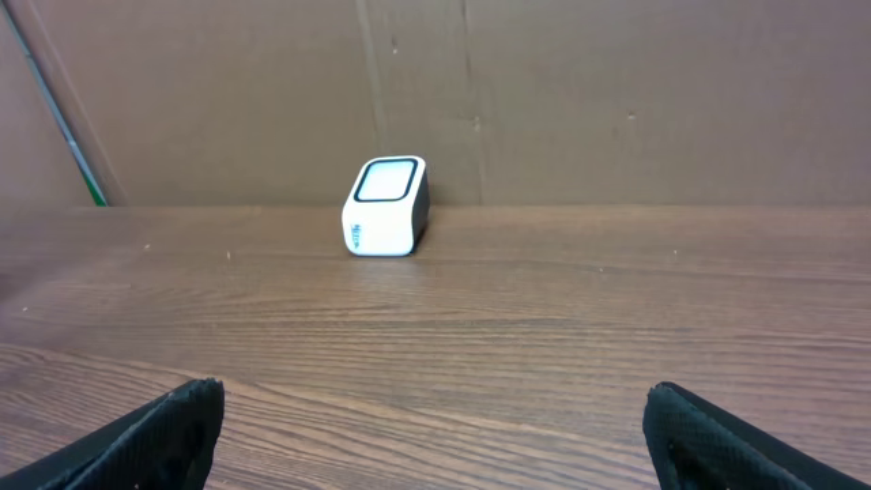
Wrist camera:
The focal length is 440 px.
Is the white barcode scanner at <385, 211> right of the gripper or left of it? left
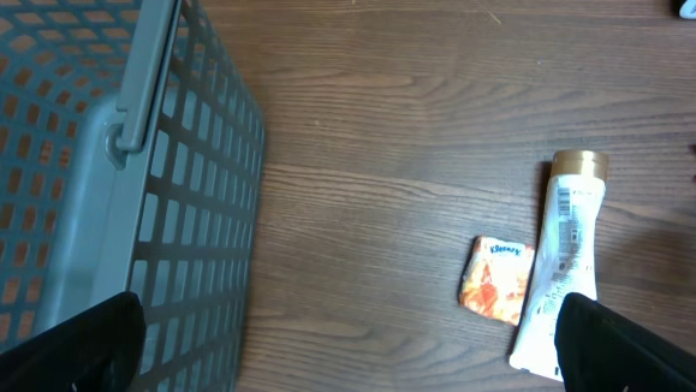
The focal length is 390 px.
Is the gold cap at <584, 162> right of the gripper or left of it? right
